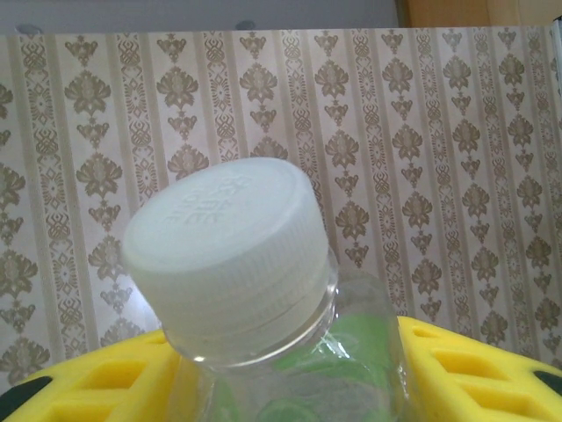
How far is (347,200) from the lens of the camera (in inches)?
25.41

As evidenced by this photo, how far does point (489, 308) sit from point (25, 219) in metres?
0.870

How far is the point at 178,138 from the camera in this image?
1.904ft

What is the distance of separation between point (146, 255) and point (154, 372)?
0.023m

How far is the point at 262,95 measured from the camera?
61.6 centimetres

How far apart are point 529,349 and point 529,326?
48 millimetres

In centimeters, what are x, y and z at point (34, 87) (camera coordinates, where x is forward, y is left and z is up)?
(53.3, 39.3, 19.5)

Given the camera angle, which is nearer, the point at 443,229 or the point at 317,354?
the point at 317,354

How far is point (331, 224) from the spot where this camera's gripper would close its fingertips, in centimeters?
55.0

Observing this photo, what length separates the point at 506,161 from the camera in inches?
28.73

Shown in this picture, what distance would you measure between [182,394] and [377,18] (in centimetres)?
279.6

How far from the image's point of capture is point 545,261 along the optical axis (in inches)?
29.25

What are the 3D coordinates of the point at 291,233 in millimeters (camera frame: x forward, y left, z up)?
(63, -1, -4)

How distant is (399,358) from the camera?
75mm

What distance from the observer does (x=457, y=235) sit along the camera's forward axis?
0.696 m

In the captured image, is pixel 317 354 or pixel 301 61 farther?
pixel 301 61

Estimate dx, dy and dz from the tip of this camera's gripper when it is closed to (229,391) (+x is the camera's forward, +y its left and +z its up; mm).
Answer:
(-26, 13, -2)

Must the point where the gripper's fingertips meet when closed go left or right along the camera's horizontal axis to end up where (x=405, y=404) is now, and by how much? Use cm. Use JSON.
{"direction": "right", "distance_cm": 2.4}

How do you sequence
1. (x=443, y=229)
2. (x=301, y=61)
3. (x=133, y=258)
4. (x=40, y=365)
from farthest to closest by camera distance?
(x=443, y=229) → (x=301, y=61) → (x=40, y=365) → (x=133, y=258)

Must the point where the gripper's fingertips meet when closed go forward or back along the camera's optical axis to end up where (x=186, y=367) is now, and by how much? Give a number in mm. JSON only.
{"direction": "back", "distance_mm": 19}

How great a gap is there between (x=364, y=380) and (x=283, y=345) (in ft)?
0.058

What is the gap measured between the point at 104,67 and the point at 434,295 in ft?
2.399

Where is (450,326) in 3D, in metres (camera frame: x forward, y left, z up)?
(0.686, -0.337, -0.232)

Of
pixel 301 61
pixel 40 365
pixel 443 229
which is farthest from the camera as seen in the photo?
pixel 443 229

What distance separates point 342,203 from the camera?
25.30 inches

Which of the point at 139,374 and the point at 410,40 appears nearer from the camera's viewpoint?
the point at 139,374

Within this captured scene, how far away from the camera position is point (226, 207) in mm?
68
